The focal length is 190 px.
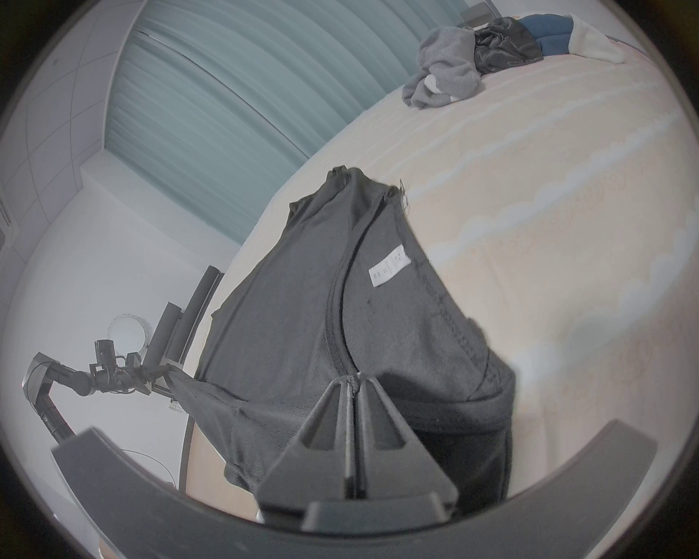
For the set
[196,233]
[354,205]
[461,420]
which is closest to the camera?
[461,420]

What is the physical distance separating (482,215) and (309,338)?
154 millimetres

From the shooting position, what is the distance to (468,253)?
98 mm

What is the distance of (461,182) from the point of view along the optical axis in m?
0.13

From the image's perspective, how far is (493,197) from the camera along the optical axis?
10.0 centimetres

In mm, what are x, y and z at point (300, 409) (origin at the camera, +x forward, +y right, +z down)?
(114, -34, 91)

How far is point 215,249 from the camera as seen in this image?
83.46 inches

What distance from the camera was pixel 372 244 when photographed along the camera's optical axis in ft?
0.53

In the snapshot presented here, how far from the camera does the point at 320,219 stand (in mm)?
271

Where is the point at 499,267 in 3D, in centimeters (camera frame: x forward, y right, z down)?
(8.2, 7.8, -0.6)

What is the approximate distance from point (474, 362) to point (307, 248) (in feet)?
0.75

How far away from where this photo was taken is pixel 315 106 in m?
1.06

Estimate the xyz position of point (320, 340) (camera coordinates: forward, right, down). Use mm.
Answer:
(138, -22, 46)

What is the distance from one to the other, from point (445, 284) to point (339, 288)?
0.08 m

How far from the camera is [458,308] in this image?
0.278 ft

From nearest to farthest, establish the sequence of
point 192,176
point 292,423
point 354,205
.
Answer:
point 292,423, point 354,205, point 192,176

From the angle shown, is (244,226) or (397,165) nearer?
(397,165)

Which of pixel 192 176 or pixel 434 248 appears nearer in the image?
pixel 434 248

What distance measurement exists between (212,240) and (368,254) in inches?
105.83

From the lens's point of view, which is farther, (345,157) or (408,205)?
(345,157)

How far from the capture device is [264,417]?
13.0cm

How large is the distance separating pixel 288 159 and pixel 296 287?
1686 mm

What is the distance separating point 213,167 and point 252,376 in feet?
7.14
